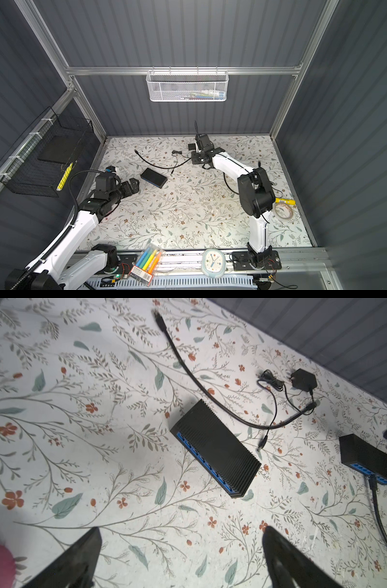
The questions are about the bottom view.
[INFO] nearer the camera, pixel x=92, y=551 or the floral mat at x=75, y=422: Pixel x=92, y=551.
[INFO] nearer the camera, pixel x=321, y=486 or the switch at x=215, y=449: The switch at x=215, y=449.
[INFO] nearer the camera, pixel x=122, y=500 or pixel x=201, y=410: Pixel x=122, y=500.
[INFO] nearer the camera, pixel x=214, y=381 or pixel x=297, y=411: Pixel x=214, y=381.
